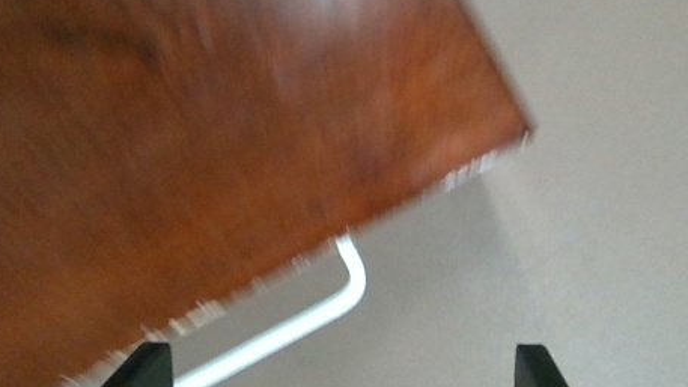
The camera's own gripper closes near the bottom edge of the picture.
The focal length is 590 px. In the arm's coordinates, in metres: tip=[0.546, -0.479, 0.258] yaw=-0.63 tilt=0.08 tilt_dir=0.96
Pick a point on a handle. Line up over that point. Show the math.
Handle: at (276, 330)
Where the gripper would land: (367, 237)
Offset right in the image ≈ -0.069 m
Offset up in the image ≈ -0.068 m
Image right, in the arm's axes = (cos(yaw), sin(yaw)) = (cos(-0.63), sin(-0.63)) = (0.808, -0.589)
Image up, in the arm's axes = (-sin(yaw), cos(yaw)) = (0.589, 0.808)
Move = offset right × image right + offset up × image up = -0.069 × (0.808, -0.589) + (-0.068) × (0.589, 0.808) = (-0.096, -0.014) m
Goal = tip + move = (0.546, -0.479) + (-0.096, -0.014) = (0.450, -0.493) m
Length of the move = √((-0.096)² + (-0.014)²) = 0.097 m
Lined up to begin with (within 0.02 m)? 0.097 ≥ 0.02, so no
